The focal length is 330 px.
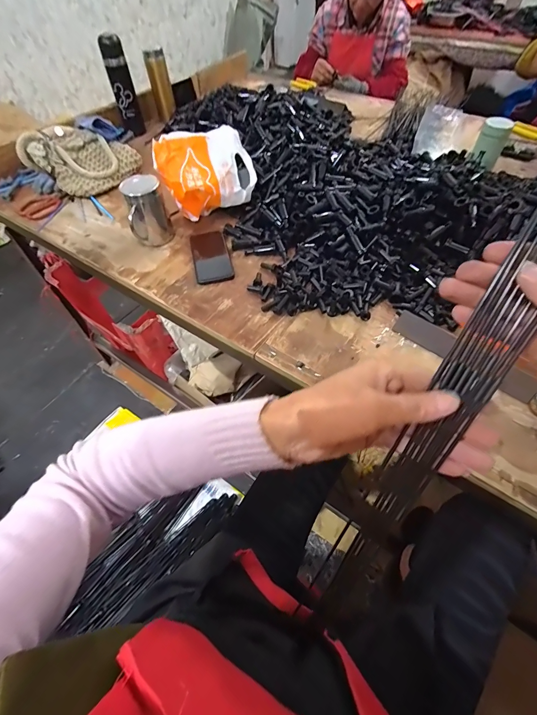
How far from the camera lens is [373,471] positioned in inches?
43.77

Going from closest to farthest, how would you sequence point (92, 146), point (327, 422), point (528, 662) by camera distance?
point (327, 422) → point (528, 662) → point (92, 146)

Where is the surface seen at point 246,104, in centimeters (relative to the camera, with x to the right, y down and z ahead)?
(-6.5, -74.7, 97.5)

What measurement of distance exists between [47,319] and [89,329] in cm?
39.1

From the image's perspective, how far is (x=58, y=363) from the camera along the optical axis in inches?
55.32

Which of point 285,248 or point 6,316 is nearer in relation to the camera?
point 285,248

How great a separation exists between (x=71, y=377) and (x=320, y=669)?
1.37 meters

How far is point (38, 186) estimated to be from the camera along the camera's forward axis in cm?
84.3

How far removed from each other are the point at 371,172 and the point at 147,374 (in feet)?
3.44

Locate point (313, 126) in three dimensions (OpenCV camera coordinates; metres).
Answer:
(0.120, -0.618, 0.886)

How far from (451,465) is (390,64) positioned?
160.5 cm

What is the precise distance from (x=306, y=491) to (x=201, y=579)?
0.19 m

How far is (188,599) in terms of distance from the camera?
1.445 ft

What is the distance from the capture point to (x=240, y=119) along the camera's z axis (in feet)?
3.13

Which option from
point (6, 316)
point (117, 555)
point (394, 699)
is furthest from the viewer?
point (6, 316)

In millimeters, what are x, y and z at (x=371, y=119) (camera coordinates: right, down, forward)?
(322, -743, 1030)

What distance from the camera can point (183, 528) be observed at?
103.5 centimetres

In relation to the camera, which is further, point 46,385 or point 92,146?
point 46,385

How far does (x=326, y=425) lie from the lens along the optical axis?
0.748 feet

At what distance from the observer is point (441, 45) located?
170.9 cm

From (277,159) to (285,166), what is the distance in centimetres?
4.9

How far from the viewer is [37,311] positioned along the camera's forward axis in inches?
59.31

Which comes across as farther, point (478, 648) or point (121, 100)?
point (121, 100)
